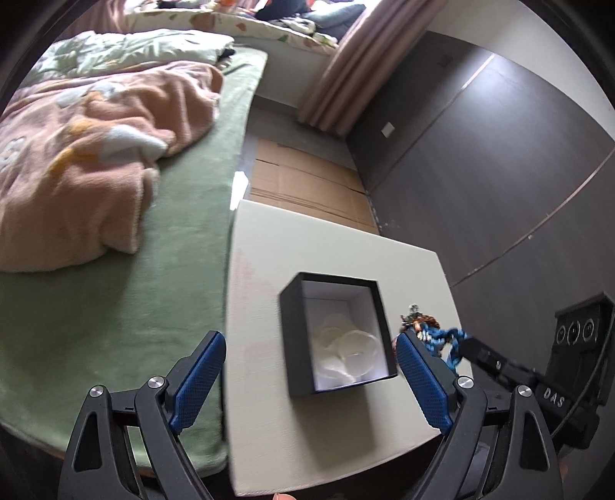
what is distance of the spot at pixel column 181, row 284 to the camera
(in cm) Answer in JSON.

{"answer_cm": 22.2}

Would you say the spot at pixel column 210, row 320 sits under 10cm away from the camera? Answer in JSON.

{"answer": false}

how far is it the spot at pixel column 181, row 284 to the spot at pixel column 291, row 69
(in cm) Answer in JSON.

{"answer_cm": 164.0}

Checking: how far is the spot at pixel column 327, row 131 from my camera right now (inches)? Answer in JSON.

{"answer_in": 62.0}

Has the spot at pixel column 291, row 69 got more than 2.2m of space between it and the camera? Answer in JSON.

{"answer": false}

